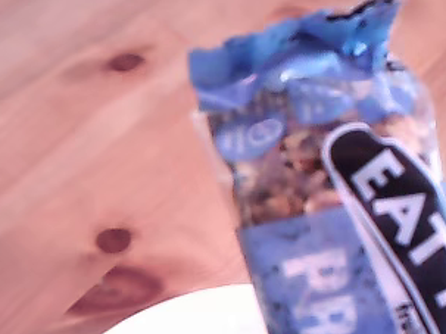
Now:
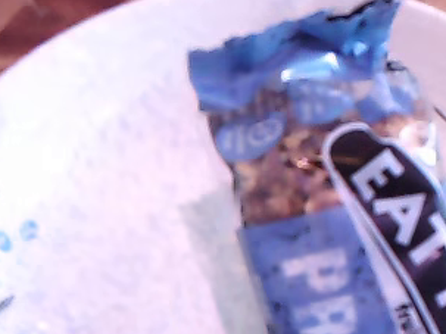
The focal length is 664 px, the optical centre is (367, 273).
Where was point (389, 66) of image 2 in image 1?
moved
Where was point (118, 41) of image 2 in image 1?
[168, 318]
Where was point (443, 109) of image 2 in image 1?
out of view
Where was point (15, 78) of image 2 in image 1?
out of view
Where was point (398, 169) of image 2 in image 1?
moved
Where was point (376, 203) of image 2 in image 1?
moved
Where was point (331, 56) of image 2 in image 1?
moved
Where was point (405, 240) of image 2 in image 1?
moved
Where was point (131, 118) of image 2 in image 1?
out of view
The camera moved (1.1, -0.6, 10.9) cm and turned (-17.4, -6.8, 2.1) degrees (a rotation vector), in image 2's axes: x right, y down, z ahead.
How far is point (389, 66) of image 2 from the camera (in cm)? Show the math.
Same point in image 1: it moved, so can't triangulate
Depth ≈ 12.0 cm
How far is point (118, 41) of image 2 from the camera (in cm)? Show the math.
Same point in image 1: (168, 318)
Lens distortion: small
Without the rotation = (168, 318) rotated by (17.4, 6.8, -2.1) degrees = (246, 121)
Parallax in x = 246 − 118 = 128 px
Pixels from centre = 246 − 367 = -121 px
Depth = (focal length × move right − pixels from centre × move ahead) / parallax = (664 × 1.1 − (-121) × 10.9) / 128 = (730.4 − (-1318.9)) / 128 = 2049.3 / 128 = 16.0 cm
